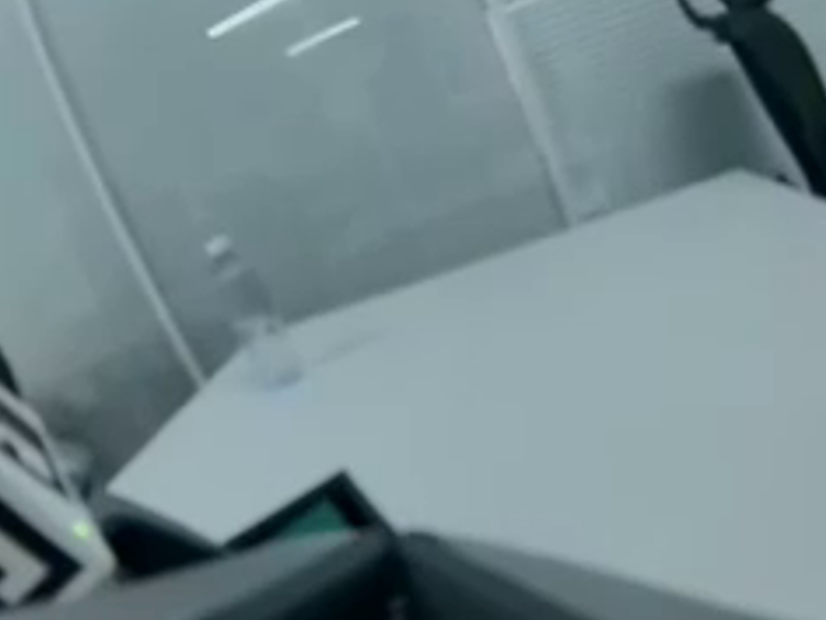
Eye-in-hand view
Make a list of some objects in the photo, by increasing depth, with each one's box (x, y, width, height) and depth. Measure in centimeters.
black tablet: [228, 473, 160, 80], 28.2 cm
clear plastic bottle: [206, 235, 95, 154], 73.1 cm

